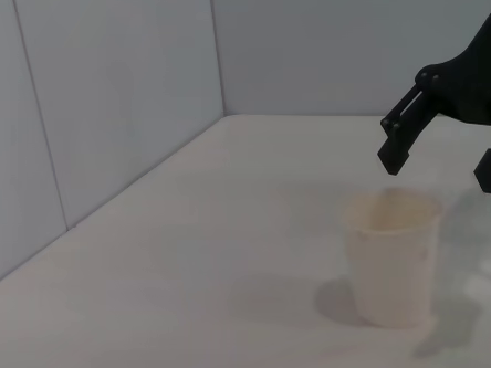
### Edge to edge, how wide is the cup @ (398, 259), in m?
Roughly 0.057 m.

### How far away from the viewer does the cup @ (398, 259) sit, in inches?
Roughly 17.3 in.

